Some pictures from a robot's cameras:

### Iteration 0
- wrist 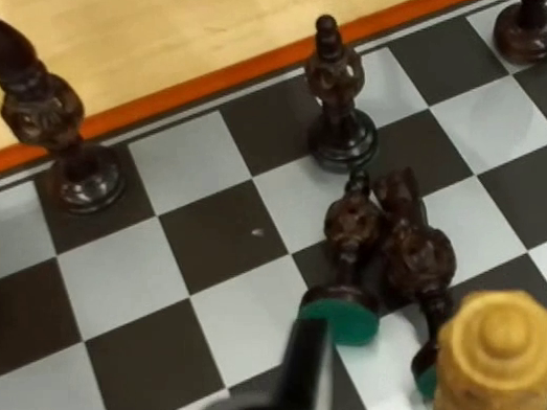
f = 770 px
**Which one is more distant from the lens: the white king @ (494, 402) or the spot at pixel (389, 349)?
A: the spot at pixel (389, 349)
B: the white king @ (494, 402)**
A


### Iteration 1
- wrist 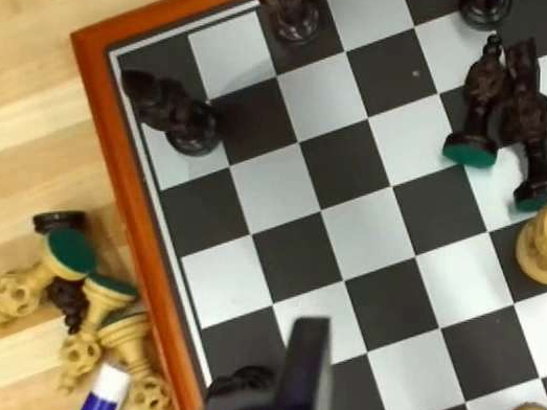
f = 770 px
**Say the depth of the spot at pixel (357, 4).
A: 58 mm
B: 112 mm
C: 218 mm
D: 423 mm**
D

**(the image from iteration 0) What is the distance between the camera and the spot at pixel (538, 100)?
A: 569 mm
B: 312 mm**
B

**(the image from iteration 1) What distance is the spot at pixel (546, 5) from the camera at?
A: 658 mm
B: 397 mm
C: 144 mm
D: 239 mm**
B

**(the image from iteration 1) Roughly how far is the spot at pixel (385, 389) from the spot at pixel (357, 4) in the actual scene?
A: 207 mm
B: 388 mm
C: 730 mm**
A

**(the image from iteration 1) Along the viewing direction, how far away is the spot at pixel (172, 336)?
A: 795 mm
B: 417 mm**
B

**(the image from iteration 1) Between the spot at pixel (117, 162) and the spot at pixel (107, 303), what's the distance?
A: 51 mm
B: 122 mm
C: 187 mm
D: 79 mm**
D

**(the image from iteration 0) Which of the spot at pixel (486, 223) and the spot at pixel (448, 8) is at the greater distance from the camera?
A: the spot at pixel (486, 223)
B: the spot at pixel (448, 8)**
B

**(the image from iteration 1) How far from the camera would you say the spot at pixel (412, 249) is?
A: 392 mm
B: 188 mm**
A

